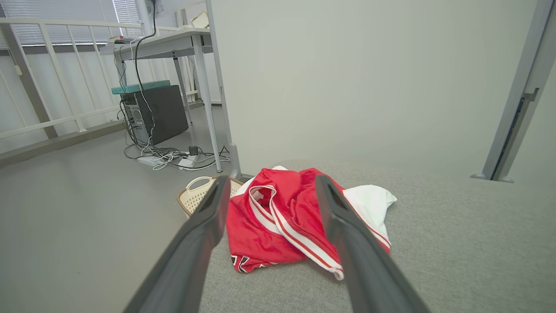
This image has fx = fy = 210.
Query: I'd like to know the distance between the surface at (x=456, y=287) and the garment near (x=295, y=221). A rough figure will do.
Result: About 0.17 m, straight-line.
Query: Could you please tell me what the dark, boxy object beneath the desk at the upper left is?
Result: It looks like a black computer case.
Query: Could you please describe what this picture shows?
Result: A gripper's two dark fingers point toward a crumpled pile of red and white fabric on a grey floor, with a pale partition behind it and a desk with tangled cables to the left.
